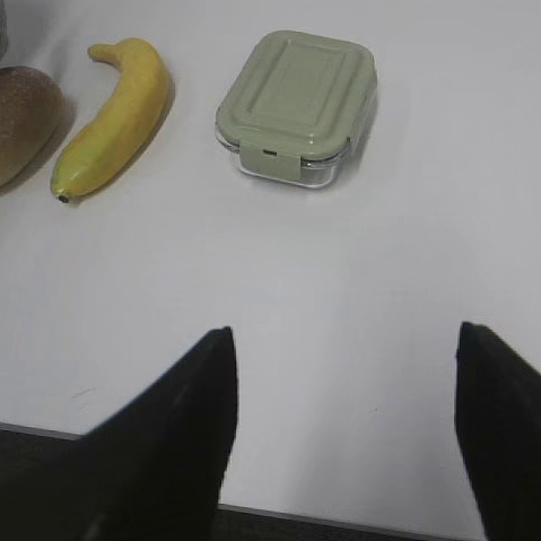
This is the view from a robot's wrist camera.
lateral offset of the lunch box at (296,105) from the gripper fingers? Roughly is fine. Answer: left by 33 mm
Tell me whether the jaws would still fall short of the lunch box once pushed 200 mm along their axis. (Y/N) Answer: Y
